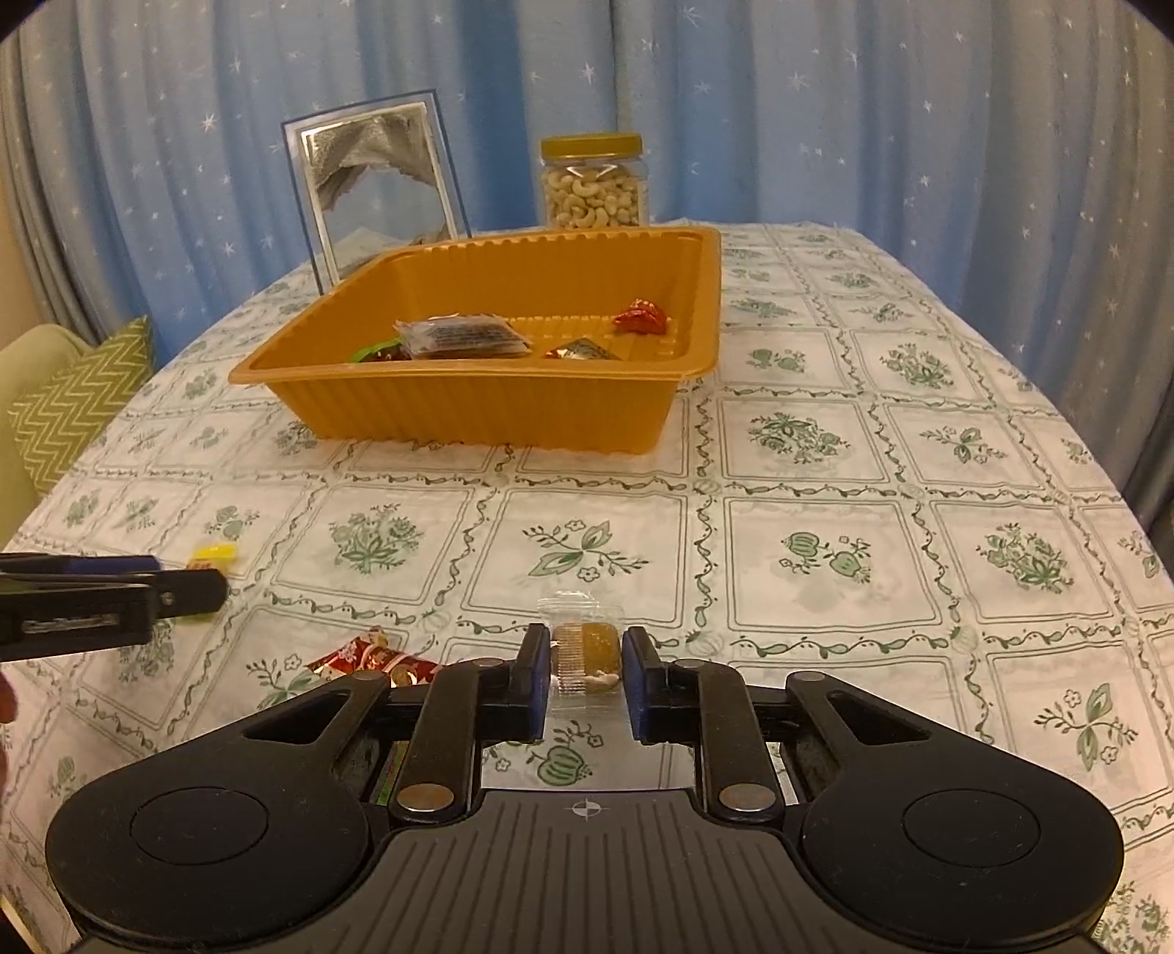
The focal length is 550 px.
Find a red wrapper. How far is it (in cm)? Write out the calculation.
Position in the image: (646, 319)
Edge pixels: (621, 313), (667, 319)
Apparent size = sqrt((667 - 621)^2 + (319 - 313)^2) = 46 px
True size: about 3.2 cm
Distance = focal length * true size / apparent size = 550 * 3.2 / 46 = 38.3 cm
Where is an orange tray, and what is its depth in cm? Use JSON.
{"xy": [560, 286], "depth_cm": 38.5}
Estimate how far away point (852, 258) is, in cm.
49.2
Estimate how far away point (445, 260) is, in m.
0.394
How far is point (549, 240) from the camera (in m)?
0.368
